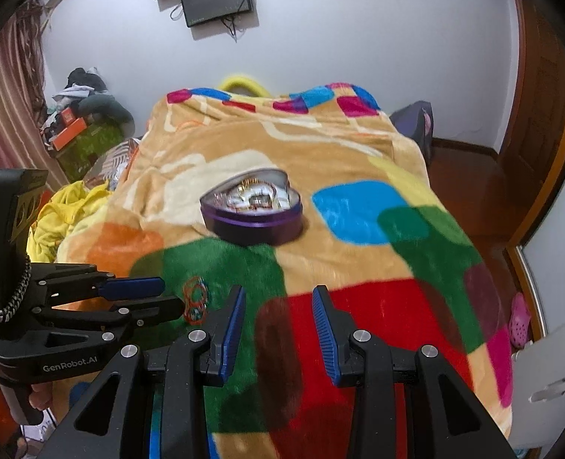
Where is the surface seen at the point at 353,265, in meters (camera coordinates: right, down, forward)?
(0.057, 0.028, 0.178)

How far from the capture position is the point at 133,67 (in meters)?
1.053

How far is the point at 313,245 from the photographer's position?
203 millimetres

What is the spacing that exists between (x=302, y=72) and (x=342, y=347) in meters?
1.470

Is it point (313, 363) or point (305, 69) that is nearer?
point (313, 363)

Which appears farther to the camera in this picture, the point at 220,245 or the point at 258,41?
the point at 258,41

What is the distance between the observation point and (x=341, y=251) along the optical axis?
192mm

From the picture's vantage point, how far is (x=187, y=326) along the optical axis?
0.512 ft

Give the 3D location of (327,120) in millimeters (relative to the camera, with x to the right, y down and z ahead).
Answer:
(129, -311, 593)

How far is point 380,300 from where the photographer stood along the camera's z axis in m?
0.151

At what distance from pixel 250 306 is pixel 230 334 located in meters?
0.091

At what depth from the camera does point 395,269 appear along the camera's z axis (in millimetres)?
170

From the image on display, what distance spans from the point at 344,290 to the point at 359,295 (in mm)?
12

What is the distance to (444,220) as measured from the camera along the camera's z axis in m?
0.220

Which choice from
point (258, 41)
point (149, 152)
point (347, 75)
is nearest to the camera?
point (149, 152)

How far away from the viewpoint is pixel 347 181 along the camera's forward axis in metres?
0.268

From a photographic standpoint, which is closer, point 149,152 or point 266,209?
point 266,209

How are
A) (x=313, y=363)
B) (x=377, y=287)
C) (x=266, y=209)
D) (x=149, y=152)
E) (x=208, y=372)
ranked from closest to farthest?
(x=208, y=372) → (x=313, y=363) → (x=377, y=287) → (x=266, y=209) → (x=149, y=152)

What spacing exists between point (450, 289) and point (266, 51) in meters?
1.447

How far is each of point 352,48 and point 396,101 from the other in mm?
451

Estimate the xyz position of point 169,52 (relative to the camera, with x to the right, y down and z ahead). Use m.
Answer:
(-0.717, -1.156, 1.018)

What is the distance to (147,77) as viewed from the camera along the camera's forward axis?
1133 mm

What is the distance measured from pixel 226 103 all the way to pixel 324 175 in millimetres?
506
